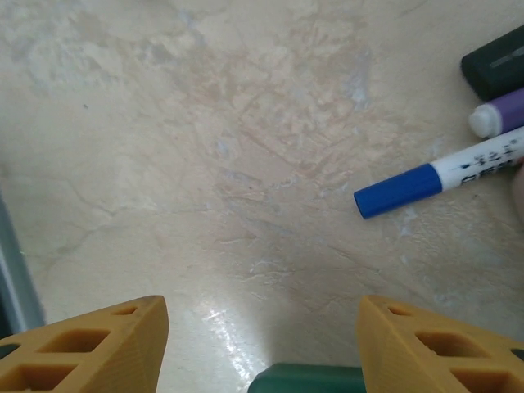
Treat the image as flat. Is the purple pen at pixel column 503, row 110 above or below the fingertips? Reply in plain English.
The purple pen at pixel column 503, row 110 appears above the fingertips in the image.
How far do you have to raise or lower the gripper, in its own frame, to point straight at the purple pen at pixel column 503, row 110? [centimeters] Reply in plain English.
In the gripper's frame, the vertical correction needed to align with the purple pen at pixel column 503, row 110 is 4.4 cm up.
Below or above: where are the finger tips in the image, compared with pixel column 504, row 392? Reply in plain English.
The finger tips appear above pixel column 504, row 392 in the image.
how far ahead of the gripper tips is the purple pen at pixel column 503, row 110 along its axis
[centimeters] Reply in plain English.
The gripper's remaining advance to be level with the purple pen at pixel column 503, row 110 is 6.6 cm.
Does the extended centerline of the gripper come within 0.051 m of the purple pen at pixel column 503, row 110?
No.
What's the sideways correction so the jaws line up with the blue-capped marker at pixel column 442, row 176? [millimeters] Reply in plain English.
The left/right displacement of the blue-capped marker at pixel column 442, row 176 relative to the tool tip is 74 mm right.
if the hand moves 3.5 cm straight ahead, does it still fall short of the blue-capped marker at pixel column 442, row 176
Yes.
